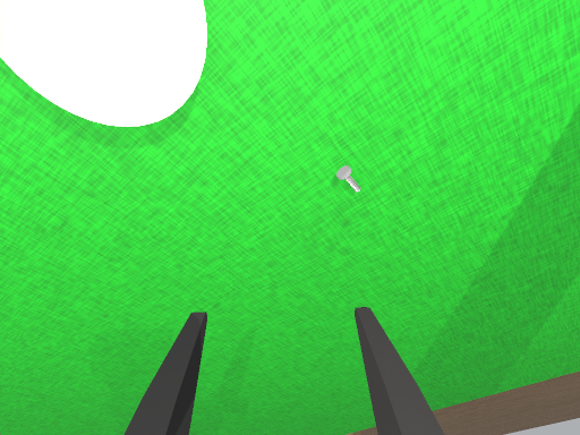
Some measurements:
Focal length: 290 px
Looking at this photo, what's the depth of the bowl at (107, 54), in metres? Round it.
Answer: 0.21
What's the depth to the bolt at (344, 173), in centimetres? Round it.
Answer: 26
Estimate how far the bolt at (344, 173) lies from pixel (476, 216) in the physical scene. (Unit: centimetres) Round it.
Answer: 17
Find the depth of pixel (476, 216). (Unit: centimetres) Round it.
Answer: 32
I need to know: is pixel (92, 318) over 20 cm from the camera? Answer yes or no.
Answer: yes
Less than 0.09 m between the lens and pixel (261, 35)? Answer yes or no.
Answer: no
